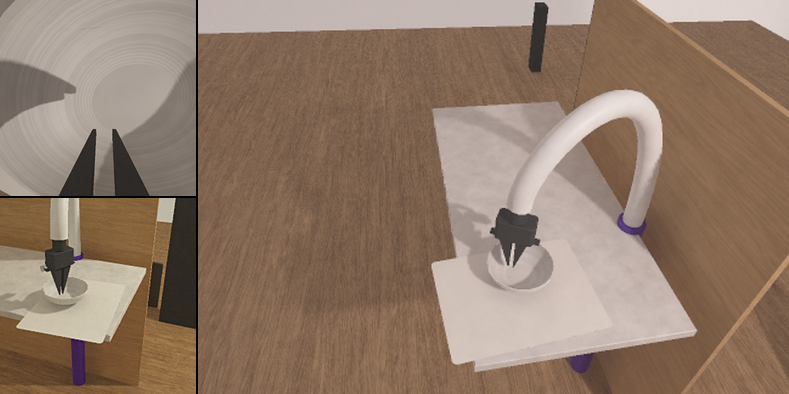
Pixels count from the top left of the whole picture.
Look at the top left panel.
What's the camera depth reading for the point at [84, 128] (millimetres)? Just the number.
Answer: 143
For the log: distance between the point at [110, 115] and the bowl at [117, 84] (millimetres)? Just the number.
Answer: 33
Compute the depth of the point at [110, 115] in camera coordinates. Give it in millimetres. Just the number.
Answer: 137
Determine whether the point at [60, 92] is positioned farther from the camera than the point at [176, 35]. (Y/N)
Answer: Y
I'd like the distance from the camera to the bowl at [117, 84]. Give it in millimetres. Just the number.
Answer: 120
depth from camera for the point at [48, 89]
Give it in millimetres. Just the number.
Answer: 109
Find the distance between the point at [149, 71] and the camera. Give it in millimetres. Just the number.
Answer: 112
